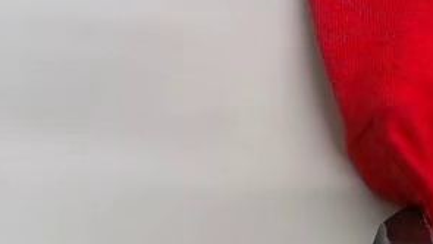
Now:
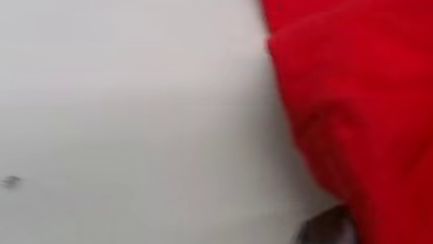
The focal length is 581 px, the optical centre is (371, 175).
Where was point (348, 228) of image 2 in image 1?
on the gripper
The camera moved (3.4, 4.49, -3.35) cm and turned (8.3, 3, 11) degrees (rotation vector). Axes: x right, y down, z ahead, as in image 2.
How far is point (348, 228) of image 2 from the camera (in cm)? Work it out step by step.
In image 1: it moves with the camera, so can't triangulate
Estimated depth ≈ 7.5 cm
